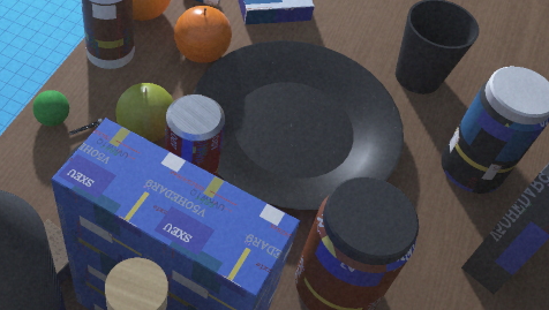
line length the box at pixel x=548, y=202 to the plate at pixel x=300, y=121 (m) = 0.289
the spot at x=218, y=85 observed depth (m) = 0.773
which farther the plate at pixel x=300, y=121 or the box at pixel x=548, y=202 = plate
